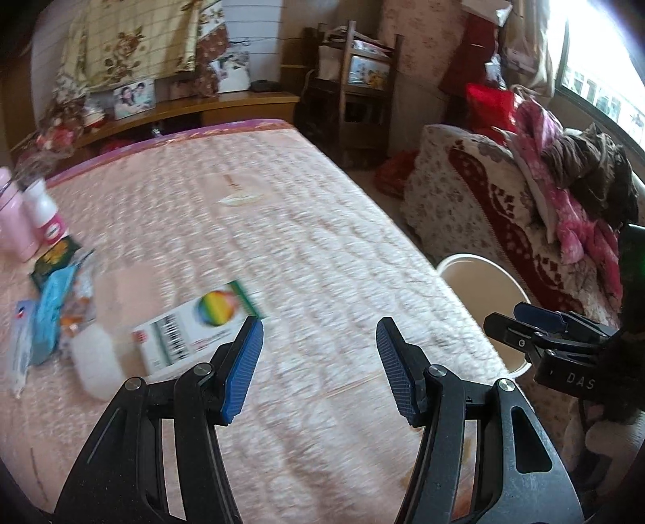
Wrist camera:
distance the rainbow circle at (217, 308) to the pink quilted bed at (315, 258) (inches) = 4.8
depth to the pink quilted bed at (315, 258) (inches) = 10.4
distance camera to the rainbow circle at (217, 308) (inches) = 6.9
